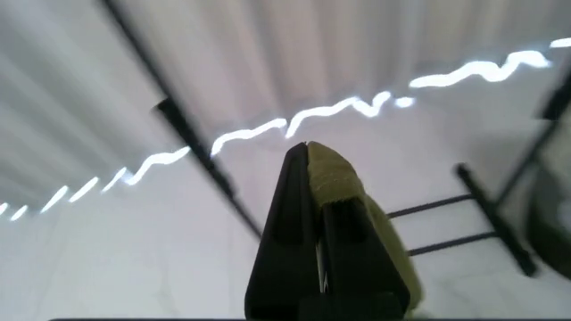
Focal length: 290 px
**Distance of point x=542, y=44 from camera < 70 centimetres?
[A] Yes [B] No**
B

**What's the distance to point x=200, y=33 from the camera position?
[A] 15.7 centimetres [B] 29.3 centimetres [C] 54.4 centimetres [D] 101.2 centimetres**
D

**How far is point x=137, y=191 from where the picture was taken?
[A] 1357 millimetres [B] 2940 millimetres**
A

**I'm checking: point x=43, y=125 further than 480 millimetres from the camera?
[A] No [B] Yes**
B

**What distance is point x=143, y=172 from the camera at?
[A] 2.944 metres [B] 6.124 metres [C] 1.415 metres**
C

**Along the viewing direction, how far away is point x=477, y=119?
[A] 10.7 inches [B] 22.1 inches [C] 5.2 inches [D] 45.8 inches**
D

